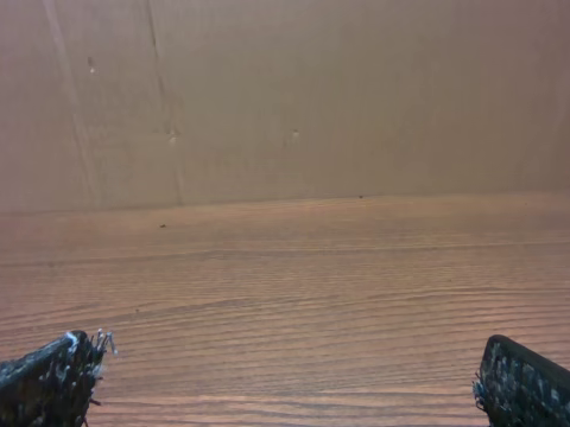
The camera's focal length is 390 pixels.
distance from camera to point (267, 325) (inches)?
14.7
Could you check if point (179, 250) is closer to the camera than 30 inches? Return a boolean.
true
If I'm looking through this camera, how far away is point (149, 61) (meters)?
0.559
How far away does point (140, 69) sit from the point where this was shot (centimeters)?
56.4
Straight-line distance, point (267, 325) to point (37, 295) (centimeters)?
27.3
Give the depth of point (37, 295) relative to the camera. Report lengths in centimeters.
44.2
